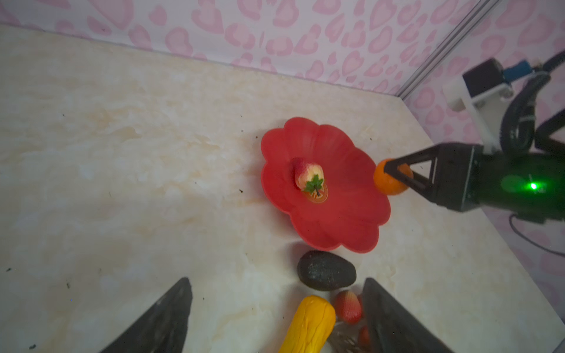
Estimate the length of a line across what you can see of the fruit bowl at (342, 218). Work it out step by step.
Physical size: about 24.4 cm
Opposite edges: (276, 128), (376, 244)
Size in pixels = sqrt((376 - 276)^2 + (244 - 128)^2) = 153 px
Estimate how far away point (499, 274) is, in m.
0.442
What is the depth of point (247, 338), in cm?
23.7
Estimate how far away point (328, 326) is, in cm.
23.4
